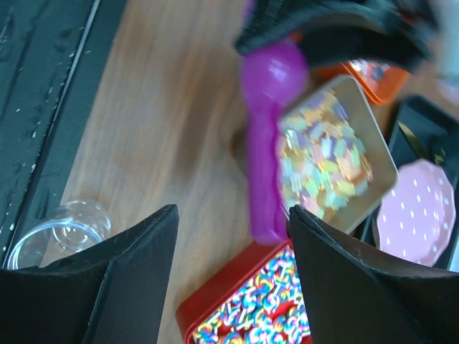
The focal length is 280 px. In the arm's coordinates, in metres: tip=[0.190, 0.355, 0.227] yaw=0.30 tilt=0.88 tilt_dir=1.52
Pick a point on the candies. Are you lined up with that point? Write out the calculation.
Candies: at (323, 150)
Spot straight below the gripper: (167, 180)
Gap right in the image ≈ 0.224 m
Gap up in the image ≈ 0.038 m
Image right, in the arm's axes = (cos(yaw), sin(yaw)) = (cos(0.30), sin(0.30)) = (0.955, 0.296)
Image up, in the arm's axes = (-sin(yaw), cos(yaw)) = (-0.296, 0.955)
Move = gap right × image right + gap up × image up = 0.224 × (0.955, 0.296) + 0.038 × (-0.296, 0.955) = (0.203, 0.103) m
Goal = tip + move = (0.190, 0.355) + (0.203, 0.103) = (0.393, 0.458) m
Distance to move = √(0.203² + 0.103²) = 0.228 m
Lined up (within 0.02 m)? 0.228 ≥ 0.02, so no
